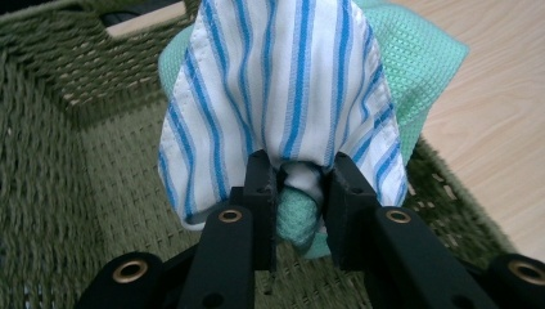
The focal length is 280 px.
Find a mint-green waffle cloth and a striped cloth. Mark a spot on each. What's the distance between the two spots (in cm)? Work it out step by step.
Mint-green waffle cloth: pixel (423, 54), depth ≈ 10.3 cm
Striped cloth: pixel (283, 92), depth ≈ 8.3 cm
Offset across the image ≈ 5.6 cm
Depth offset = 10.3 − 8.3 = 2.0 cm
Straight-line distance = √(offset across the image² + depth offset²) = √(5.6² + 2.0²) = 5.9 cm
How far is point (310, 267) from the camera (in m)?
0.249
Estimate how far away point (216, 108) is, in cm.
10.3
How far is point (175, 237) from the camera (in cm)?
26.2
